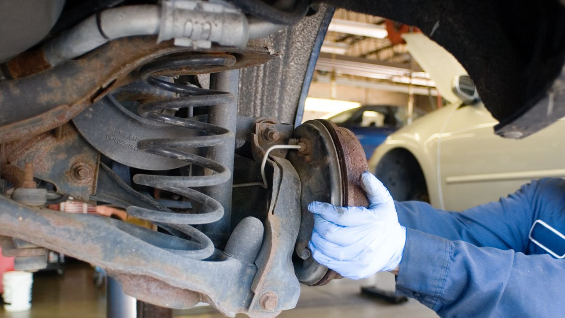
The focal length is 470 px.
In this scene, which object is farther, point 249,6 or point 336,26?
point 336,26

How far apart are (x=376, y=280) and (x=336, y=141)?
9.36 ft

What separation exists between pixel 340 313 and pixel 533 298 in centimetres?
187

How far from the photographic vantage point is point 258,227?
0.98 meters

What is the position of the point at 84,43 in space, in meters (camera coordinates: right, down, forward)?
(-0.31, -0.18, 0.75)

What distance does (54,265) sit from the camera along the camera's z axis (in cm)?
405

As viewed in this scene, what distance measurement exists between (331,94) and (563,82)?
851cm

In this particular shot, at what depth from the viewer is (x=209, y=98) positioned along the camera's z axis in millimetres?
996

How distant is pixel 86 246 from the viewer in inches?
32.5

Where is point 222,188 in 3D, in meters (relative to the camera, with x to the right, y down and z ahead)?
(-0.13, 0.07, 1.05)

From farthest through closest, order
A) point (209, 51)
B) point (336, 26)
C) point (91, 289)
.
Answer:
point (336, 26) > point (91, 289) > point (209, 51)

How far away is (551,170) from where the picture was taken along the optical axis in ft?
7.23

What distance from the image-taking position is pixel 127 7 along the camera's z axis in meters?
0.70

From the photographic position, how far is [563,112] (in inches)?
23.9

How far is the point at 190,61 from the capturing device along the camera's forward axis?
2.83 ft

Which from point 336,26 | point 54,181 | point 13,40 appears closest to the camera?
point 13,40

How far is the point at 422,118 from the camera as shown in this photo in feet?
10.7

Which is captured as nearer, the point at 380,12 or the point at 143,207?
the point at 380,12

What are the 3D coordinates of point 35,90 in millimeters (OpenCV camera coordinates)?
(-407, -113, 784)

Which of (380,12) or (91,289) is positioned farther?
(91,289)

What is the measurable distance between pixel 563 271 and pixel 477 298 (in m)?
0.26

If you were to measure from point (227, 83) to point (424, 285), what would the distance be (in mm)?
658

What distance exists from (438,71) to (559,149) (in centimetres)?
102
